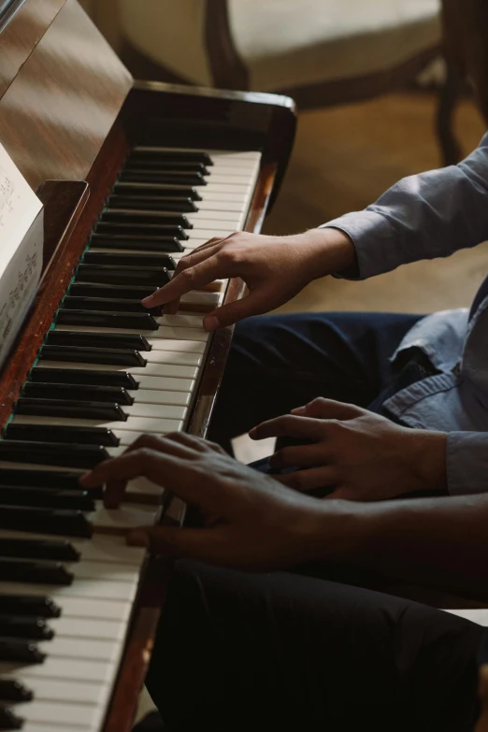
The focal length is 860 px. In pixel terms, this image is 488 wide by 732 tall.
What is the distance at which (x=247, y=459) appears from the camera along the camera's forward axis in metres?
2.05

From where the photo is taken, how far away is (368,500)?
1114mm

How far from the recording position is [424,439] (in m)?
1.13

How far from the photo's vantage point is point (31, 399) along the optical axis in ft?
3.57

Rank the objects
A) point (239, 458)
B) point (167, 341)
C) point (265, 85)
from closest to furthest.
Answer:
point (167, 341) → point (239, 458) → point (265, 85)

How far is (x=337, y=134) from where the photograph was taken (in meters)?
3.39

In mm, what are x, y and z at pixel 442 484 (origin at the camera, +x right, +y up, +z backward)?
(263, -157, -1145)

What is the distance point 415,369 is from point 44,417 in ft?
1.96

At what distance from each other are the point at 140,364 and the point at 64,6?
67 cm

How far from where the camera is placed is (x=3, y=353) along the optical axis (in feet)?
3.48

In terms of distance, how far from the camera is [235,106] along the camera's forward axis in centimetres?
158

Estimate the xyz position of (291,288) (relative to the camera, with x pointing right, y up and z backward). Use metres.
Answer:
(0.07, 0.12, -1.28)

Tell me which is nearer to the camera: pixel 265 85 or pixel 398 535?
pixel 398 535

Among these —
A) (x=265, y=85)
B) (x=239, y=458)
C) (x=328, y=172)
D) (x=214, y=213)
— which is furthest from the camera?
(x=328, y=172)

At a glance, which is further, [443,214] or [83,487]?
[443,214]

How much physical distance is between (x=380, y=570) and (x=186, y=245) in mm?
610

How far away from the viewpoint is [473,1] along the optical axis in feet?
6.16

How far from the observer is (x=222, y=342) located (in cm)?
124

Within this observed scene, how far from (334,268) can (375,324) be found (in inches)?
7.9

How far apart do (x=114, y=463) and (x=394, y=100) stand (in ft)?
10.0

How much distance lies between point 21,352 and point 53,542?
0.95 feet

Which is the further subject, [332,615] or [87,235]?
[87,235]

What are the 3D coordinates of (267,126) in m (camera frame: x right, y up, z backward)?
(0.04, 0.45, -1.61)
